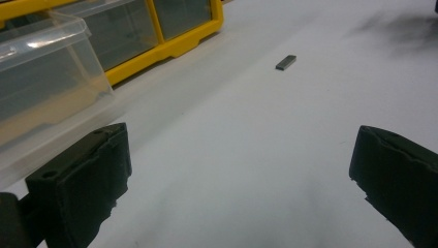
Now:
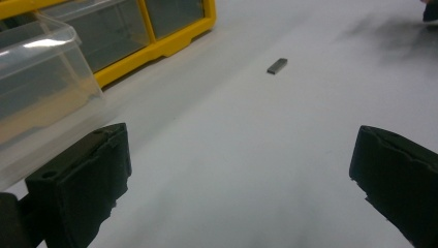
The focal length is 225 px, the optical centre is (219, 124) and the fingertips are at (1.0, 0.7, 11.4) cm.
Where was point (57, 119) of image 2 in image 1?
[66, 115]
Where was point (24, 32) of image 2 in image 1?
[35, 29]
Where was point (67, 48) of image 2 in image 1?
[77, 39]
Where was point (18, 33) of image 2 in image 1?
[27, 29]
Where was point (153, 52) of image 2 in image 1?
[161, 52]
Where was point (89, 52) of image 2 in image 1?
[99, 53]
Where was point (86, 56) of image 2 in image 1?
[96, 55]
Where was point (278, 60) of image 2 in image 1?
[287, 57]
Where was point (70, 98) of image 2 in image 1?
[80, 94]
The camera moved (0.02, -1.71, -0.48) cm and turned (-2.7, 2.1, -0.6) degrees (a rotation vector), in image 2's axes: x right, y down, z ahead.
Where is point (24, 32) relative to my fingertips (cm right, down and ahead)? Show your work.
In image 1: (35, 29)
Lens distortion: small
Corrected for the turn = (35, 29) rotated by (2.7, -2.1, 0.6) degrees = (18, 11)
Parallax in y = 11 - 32 = -21 px
Pixels from centre = 11 - 124 = -113 px
Depth = (focal length × move down - pixels from centre × move ahead) / parallax = (225 × (-1.71) - (-113) × (-0.48)) / (-21) = (-384.75 - 54.24) / (-21) = -438.99 / (-21) = 20.9 cm
Right of the camera ≈ -18.3 cm
Down from the camera ≈ -8.6 cm
From the fingertips = (right, down, depth) - fingertips = (-18.3, -8.6, 20.9) - (1.0, 0.7, 11.4) = (-19.3, -9.3, 9.5) cm
Would closing now pinch that exact spot? no
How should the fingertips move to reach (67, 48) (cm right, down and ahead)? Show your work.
In image 1: (77, 39)
Lens distortion: small
Corrected for the turn = (77, 39) rotated by (2.7, -2.1, 0.6) degrees = (63, 23)
Parallax in y = 23 - 48 = -25 px
Pixels from centre = 23 - 124 = -101 px
Depth = (focal length × move down - pixels from centre × move ahead) / parallax = (225 × (-1.71) - (-101) × (-0.48)) / (-25) = (-384.75 - 48.48) / (-25) = -433.23 / (-25) = 17.3 cm
Right of the camera ≈ -11.8 cm
Down from the camera ≈ -6.0 cm
From the fingertips = (right, down, depth) - fingertips = (-11.8, -6.0, 17.3) - (1.0, 0.7, 11.4) = (-12.8, -6.7, 5.9) cm
Would closing now pinch that exact spot? no
